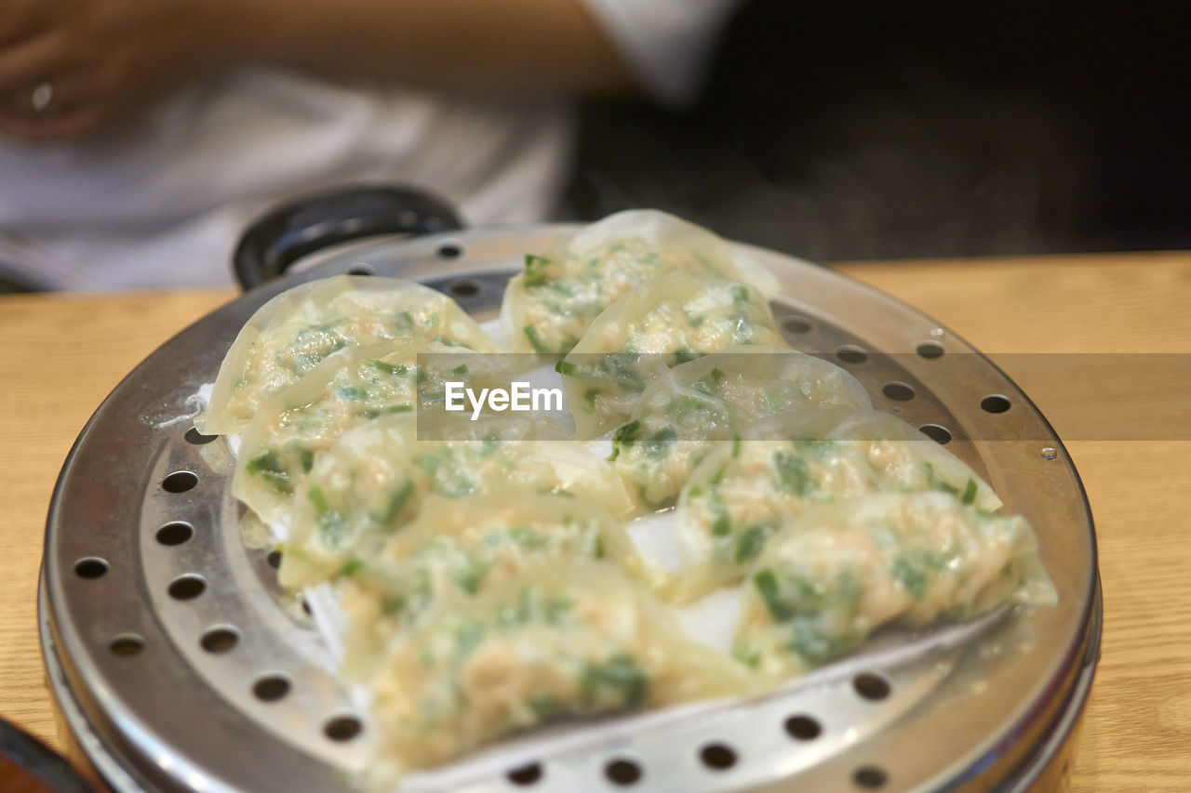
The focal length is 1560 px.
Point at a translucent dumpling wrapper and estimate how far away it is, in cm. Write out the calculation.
Pixel: (536, 665)
Endpoints: (375, 696), (740, 665)
Size in the image = sqrt((740 - 375)^2 + (696 - 665)^2) = 366 px
Real size ≈ 8.5 cm
Depth = focal length * real size / size in the image = 1560 * 8.5 / 366 = 36.2 cm
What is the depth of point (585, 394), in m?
0.46
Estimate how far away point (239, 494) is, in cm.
42.4
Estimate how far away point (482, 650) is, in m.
0.36
